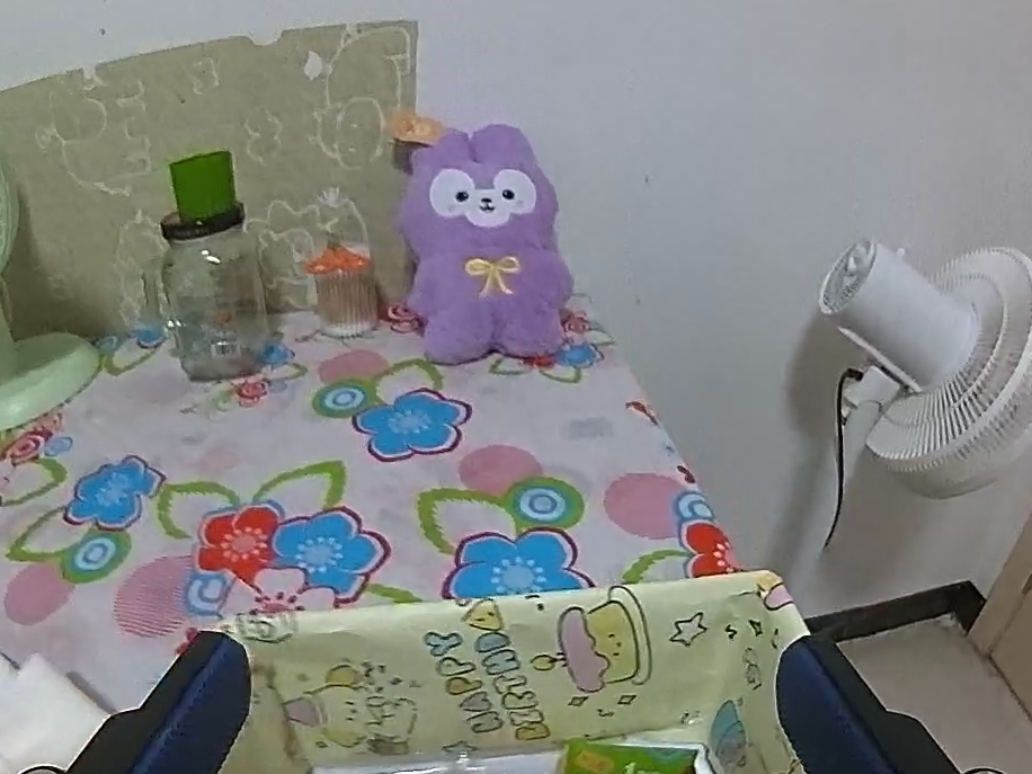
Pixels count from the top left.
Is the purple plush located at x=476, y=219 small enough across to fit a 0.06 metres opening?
No
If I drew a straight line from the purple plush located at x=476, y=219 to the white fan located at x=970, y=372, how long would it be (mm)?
Straight line: 491 millimetres.
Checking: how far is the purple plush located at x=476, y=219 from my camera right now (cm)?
54.9 centimetres, roughly.
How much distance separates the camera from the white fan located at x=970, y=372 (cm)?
It's roughly 56.8 centimetres from the lens.
